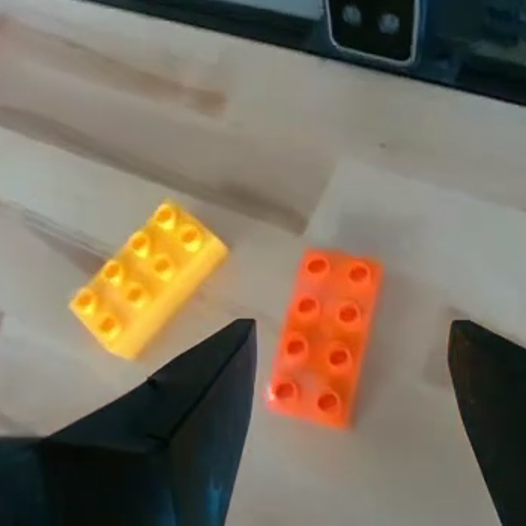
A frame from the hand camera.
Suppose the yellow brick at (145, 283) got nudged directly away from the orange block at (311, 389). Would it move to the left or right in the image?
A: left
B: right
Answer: A
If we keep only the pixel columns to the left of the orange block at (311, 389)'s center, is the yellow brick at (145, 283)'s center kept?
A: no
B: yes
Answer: B
